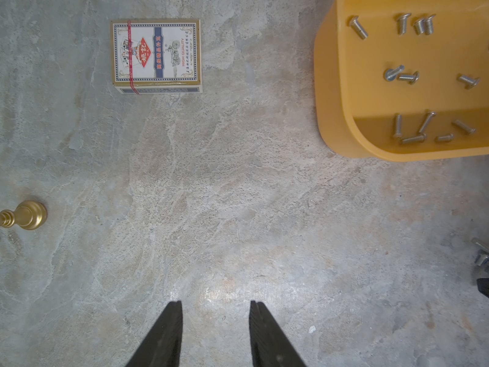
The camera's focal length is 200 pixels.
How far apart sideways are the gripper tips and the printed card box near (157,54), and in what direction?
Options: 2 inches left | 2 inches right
2 inches left

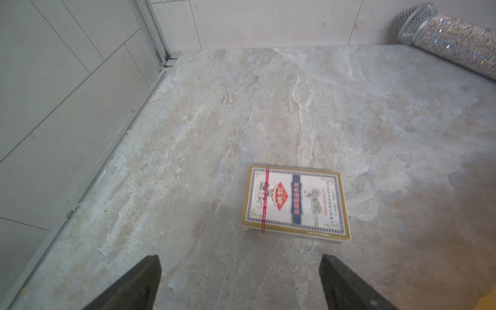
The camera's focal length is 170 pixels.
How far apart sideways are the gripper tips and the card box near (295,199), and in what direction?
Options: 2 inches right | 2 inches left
2 inches right

